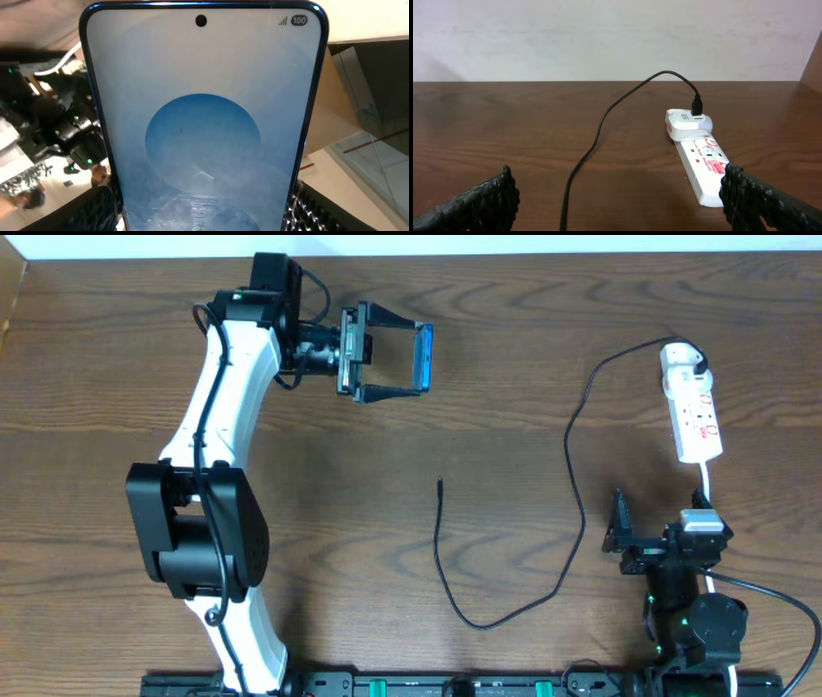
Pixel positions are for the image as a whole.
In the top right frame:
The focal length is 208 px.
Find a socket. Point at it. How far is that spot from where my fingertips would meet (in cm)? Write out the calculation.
Where the fingertips would meet: at (614, 190), depth ≈ 9.5 cm
Socket: at (704, 163), depth ≈ 30.0 cm
Forward = object depth − fingertip depth = 30.0 − 9.5 = 20.5 cm
Right of the fingertips ≈ 12.9 cm
Down from the fingertips ≈ 3.6 cm
Total distance = √(forward² + right² + down²) = √(20.5² + 12.9² + 3.6²) = 24.5 cm
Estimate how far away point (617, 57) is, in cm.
58.6
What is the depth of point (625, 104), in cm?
50.2
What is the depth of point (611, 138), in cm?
39.2
